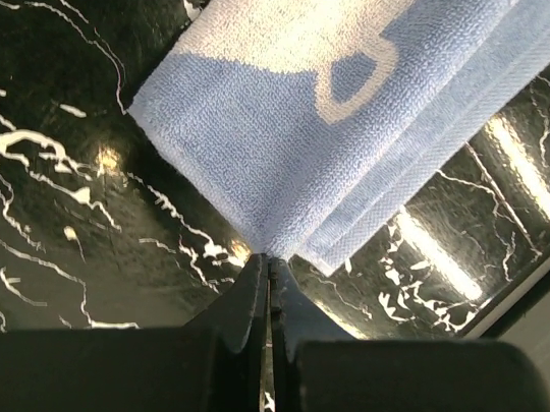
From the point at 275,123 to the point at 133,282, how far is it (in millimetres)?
115

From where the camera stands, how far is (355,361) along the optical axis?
32mm

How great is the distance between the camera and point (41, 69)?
6.49 inches

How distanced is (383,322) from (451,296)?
0.055 metres

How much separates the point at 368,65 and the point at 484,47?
3.01 inches

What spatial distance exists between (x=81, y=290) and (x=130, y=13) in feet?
0.448

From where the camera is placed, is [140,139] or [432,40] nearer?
[432,40]

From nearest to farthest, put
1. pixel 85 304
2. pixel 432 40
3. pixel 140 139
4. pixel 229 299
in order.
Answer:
pixel 229 299, pixel 432 40, pixel 140 139, pixel 85 304

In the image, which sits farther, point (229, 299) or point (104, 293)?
point (104, 293)

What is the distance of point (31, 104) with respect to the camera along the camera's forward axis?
168 mm

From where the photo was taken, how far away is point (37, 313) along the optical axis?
0.203m

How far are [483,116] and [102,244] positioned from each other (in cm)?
21.3

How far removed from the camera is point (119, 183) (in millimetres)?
190

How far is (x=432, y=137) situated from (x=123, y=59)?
0.513ft

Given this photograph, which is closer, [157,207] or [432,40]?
[432,40]

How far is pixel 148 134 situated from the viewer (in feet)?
0.559

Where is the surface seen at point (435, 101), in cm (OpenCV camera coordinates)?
(8.0, -5.3, 20.0)

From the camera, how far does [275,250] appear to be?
155 mm

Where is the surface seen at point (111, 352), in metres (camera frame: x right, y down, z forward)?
(-0.014, 0.012, 0.033)

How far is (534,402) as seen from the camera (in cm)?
3.0

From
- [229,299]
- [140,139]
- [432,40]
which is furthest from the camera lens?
[140,139]

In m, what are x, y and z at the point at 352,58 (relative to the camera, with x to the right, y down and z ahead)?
(0.033, -0.062, 0.169)

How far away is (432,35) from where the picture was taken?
0.492 feet
